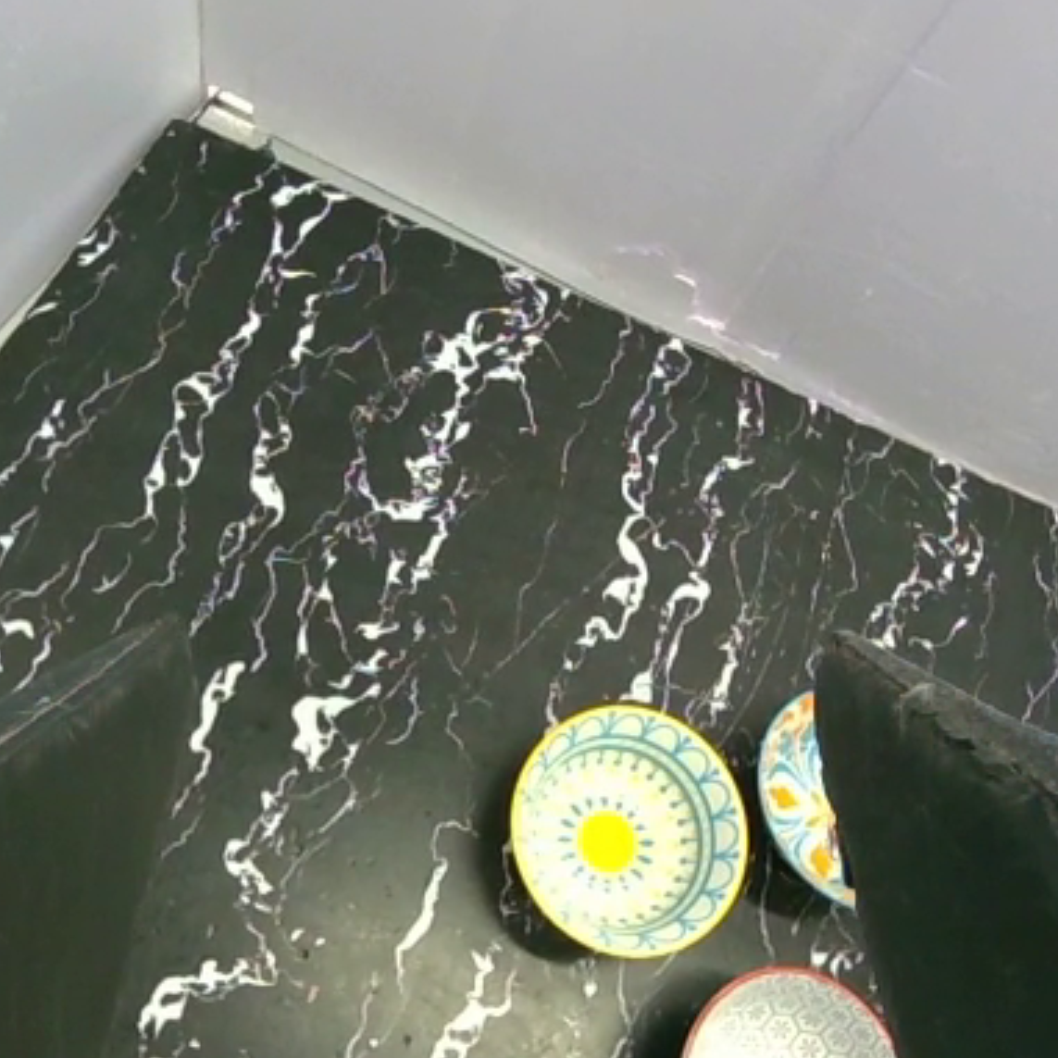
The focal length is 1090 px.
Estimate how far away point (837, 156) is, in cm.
62.7
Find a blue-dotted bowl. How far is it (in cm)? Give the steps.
Pixel: (628, 831)
Edge pixels: (630, 706), (630, 956)
Apparent size = 956 - 706 = 250 px
Real size ≈ 12.2 cm
Depth = focal length · real size / apparent size = 1090 · 12.2 / 250 = 53.2 cm
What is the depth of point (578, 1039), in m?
0.539
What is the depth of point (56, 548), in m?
0.586
